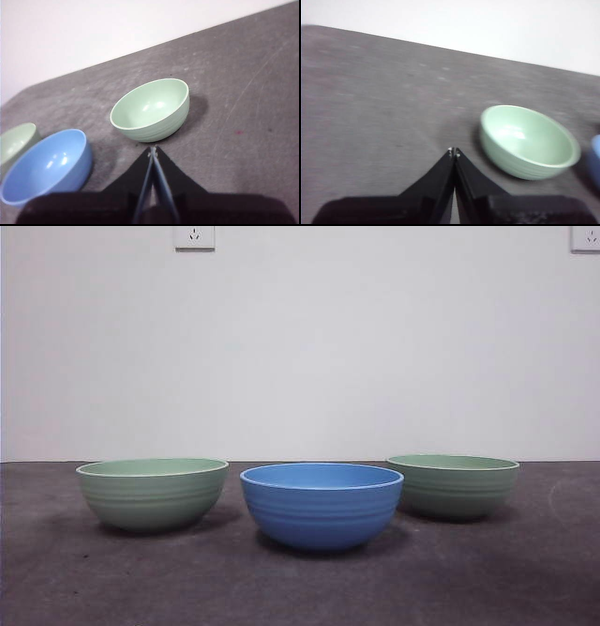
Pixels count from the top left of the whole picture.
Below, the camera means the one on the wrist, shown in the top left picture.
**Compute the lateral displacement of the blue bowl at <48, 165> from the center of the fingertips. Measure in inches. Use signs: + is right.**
-7.1

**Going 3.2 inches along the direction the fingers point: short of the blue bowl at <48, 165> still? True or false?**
true

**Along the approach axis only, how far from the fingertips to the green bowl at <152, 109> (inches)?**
10.2

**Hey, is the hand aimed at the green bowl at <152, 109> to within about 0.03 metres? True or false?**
false

